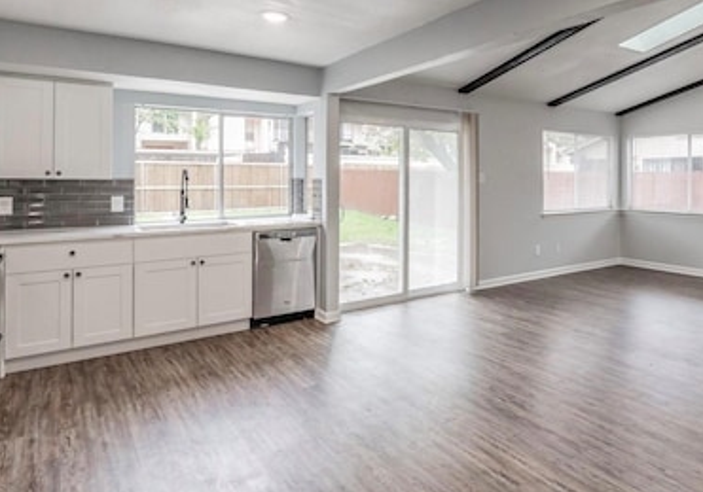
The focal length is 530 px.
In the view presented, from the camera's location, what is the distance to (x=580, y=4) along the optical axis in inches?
96.3

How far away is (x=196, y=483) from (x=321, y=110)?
11.6 ft

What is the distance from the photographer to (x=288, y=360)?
4.27 m

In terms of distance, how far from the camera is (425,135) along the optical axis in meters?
6.04

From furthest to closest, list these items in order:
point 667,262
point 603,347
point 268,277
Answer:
point 667,262 → point 268,277 → point 603,347

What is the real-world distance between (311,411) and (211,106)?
336 cm

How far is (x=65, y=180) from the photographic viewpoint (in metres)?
4.91

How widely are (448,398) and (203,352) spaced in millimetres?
2122

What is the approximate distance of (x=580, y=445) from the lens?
268 centimetres

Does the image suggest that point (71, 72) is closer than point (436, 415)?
No

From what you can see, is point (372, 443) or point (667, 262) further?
point (667, 262)

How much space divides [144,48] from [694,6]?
189 inches

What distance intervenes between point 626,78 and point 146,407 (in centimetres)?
612

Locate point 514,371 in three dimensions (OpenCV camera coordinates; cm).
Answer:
(121, 92, 376)

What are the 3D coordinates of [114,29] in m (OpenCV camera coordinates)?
(-1.67, -1.60, 4.16)

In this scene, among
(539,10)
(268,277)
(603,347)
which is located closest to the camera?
(539,10)

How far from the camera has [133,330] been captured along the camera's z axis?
15.1 feet

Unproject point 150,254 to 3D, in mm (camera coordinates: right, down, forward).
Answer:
(-1529, 47, 4604)

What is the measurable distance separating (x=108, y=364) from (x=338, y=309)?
1936 mm

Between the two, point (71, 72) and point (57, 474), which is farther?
point (71, 72)

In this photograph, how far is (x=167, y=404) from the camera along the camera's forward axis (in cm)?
360

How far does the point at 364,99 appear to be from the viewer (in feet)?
17.9

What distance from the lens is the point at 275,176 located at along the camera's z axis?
19.5 feet
